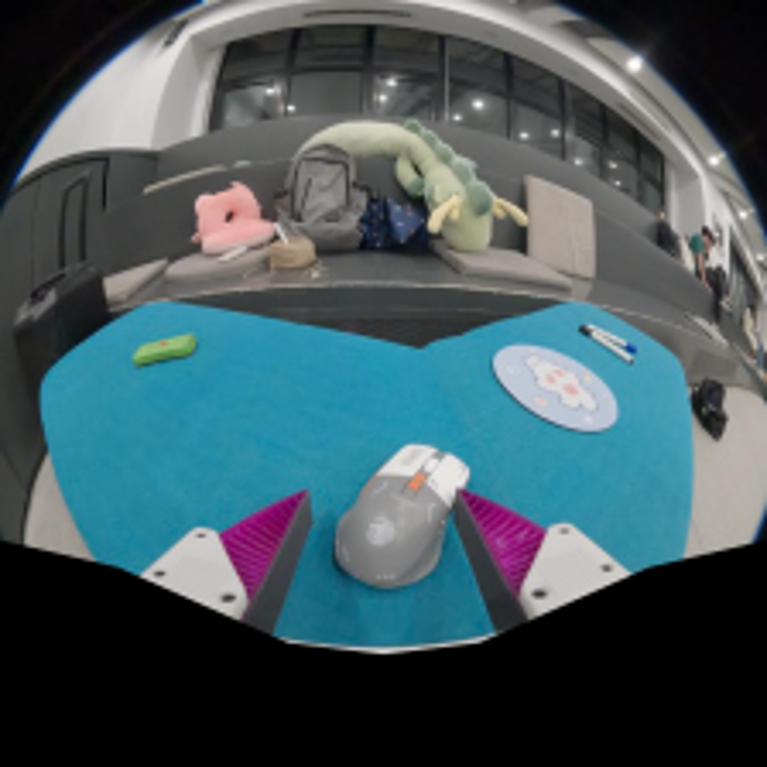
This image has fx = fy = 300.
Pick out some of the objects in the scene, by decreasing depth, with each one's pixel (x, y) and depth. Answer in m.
1. gray cushion: [563, 224], 1.121 m
2. dark blue bag: [385, 224], 0.997 m
3. pink neck pillow: [227, 220], 0.937 m
4. gray cushion: [511, 265], 0.920 m
5. gray backpack: [320, 196], 0.898 m
6. green dragon plush toy: [463, 210], 0.857 m
7. beige pouch: [282, 255], 0.795 m
8. gray cushion: [196, 265], 0.769 m
9. green case: [169, 347], 0.359 m
10. round blue mouse pad: [552, 385], 0.357 m
11. gray computer mouse: [392, 535], 0.166 m

